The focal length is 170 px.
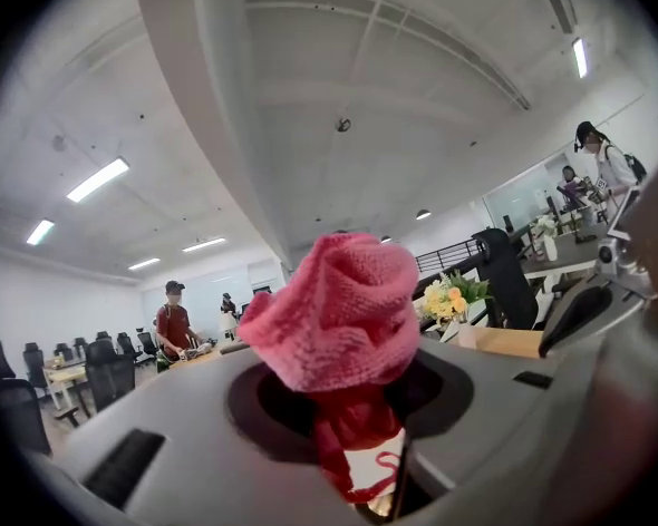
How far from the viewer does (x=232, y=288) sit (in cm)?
444.3

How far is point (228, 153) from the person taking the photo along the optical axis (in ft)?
3.041

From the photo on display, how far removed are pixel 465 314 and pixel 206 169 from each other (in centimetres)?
375.9

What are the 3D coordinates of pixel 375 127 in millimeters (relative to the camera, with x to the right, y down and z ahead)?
(762, -2329, 2303)

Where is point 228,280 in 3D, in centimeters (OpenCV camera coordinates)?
(-288.3, 52.0, 447.1)

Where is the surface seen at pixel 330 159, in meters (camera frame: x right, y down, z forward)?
(0.008, -2.000, 2.918)

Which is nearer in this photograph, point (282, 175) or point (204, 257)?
point (282, 175)

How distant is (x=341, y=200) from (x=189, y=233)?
4.504 metres

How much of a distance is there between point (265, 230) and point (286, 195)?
1.708 m

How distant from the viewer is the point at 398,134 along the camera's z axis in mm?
2504

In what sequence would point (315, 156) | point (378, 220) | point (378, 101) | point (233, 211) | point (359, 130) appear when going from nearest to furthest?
point (378, 101)
point (359, 130)
point (315, 156)
point (233, 211)
point (378, 220)

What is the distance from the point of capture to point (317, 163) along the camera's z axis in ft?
9.672

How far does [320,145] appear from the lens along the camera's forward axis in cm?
252.6

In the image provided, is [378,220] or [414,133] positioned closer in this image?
[414,133]

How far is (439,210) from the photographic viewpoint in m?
5.339

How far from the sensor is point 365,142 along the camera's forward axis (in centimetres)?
262.4

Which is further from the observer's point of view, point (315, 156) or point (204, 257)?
point (204, 257)

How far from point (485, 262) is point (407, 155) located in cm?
360.9

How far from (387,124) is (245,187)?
262.0cm

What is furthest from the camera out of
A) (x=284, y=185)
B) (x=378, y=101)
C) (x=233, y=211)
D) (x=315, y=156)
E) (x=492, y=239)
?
(x=233, y=211)

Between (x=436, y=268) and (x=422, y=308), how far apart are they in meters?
6.635

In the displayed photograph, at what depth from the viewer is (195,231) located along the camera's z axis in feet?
13.506

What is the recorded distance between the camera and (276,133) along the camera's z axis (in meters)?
2.067
